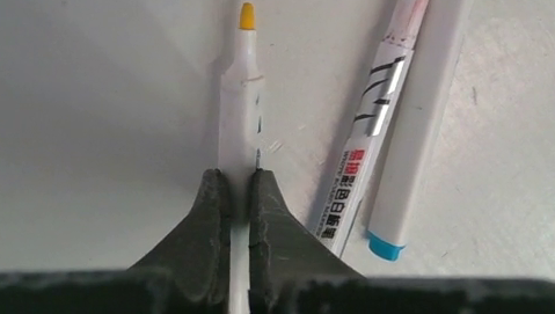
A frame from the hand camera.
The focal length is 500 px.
pixel (159,174) range from camera = 0.150 m
the yellow-tipped pen @ (240,90) distance from lens = 0.140 m
distance between the yellow-tipped pen @ (240,90) and pixel (159,174) = 0.036 m
